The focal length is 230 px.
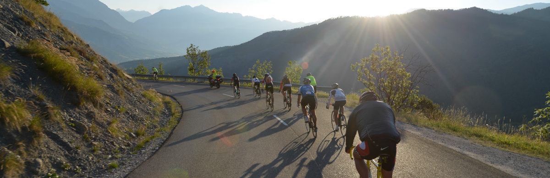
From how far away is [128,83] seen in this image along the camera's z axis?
11.7m

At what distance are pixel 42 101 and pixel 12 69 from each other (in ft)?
4.31

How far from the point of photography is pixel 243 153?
5859 mm

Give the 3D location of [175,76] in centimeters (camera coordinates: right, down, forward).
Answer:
(-1481, -181, 3459)

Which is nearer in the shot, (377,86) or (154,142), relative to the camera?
(154,142)

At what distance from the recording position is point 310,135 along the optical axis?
748cm

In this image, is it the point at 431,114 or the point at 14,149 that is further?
the point at 431,114

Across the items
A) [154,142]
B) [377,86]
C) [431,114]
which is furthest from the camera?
[377,86]

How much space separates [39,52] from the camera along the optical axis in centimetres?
689

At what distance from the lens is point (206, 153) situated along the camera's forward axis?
5879 millimetres

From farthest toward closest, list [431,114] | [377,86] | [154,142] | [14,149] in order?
[377,86], [431,114], [154,142], [14,149]

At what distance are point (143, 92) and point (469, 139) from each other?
45.7 feet

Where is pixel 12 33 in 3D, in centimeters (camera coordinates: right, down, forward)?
(-825, -174, 729)

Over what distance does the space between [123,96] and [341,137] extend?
8503 mm

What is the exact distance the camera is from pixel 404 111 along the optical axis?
44.7 ft

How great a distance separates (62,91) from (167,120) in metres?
4.06

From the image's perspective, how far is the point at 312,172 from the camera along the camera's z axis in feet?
15.3

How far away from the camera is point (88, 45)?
11859mm

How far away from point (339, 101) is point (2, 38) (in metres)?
10.3

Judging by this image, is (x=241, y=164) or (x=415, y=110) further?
(x=415, y=110)

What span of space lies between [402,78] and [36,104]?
51.0ft

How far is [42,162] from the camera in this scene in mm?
4215

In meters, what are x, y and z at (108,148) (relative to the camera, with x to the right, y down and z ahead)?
(-4.18, 1.49, 5.83)
